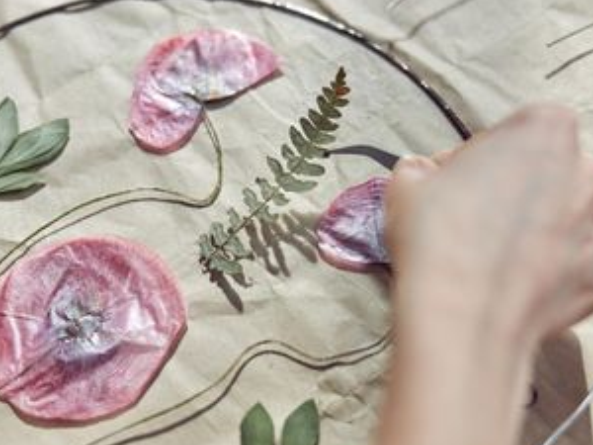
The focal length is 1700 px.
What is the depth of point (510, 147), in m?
0.522
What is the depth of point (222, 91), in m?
0.650
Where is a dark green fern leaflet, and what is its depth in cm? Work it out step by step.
Pixel: (275, 184)
Endpoints: (210, 273), (346, 82)
Span in pixels = sqrt((346 - 210)^2 + (273 - 82)^2) = 234 px
True span: about 8.6 cm
Distance = focal length * true span / span in pixels = 1700 * 8.6 / 234 = 62.5 cm
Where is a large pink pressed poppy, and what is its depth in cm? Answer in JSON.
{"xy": [78, 331], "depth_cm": 60.4}
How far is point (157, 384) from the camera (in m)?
0.599
